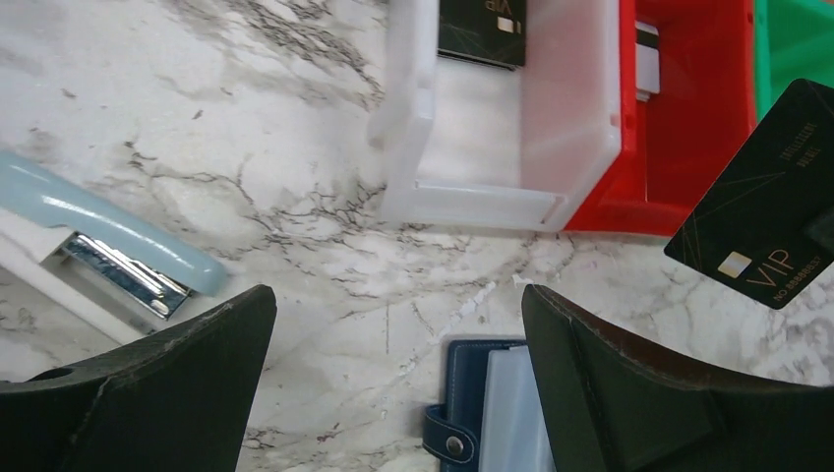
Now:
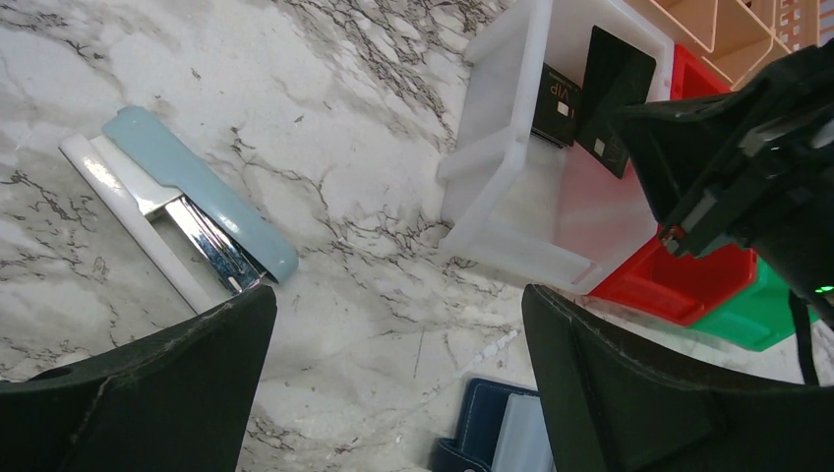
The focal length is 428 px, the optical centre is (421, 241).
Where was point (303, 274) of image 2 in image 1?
[241, 277]
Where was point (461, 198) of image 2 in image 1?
[392, 159]
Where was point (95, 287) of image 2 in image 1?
[28, 338]
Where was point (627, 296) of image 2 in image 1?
[610, 222]
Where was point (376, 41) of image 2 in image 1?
[266, 4]
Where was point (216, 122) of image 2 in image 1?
[107, 141]
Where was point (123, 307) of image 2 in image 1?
[62, 350]
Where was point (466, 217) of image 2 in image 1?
[397, 181]
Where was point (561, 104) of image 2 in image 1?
[501, 20]
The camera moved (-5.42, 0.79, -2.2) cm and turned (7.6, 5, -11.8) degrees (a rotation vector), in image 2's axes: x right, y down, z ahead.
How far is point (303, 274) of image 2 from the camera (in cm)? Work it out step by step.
Match in image 1: (241, 277)
Lens distortion: small
Corrected for the turn = (241, 277) rotated by (-7.6, -5, 11.8) degrees = (183, 293)
Disparity in x = 183 − 303 = -120 px
Pixels from centre = 183 − 421 = -238 px
Depth = (focal length × move right − pixels from centre × move ahead) ÷ disparity = (428 × (-5.42) − (-238) × (-2.2)) ÷ (-120) = (-2319.76 − 523.6) ÷ (-120) = -2843.36 ÷ (-120) = 23.7 cm
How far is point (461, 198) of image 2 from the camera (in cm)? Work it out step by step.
Match in image 1: (392, 159)
Lens distortion: small
Corrected for the turn = (392, 159) rotated by (-7.6, -5, 11.8) degrees = (367, 208)
Disparity in x = 367 − 461 = -94 px
Pixels from centre = 367 − 421 = -54 px
Depth = (focal length × move right − pixels from centre × move ahead) ÷ disparity = (428 × (-5.42) − (-54) × (-2.2)) ÷ (-94) = (-2319.76 − 118.8) ÷ (-94) = -2438.56 ÷ (-94) = 25.9 cm
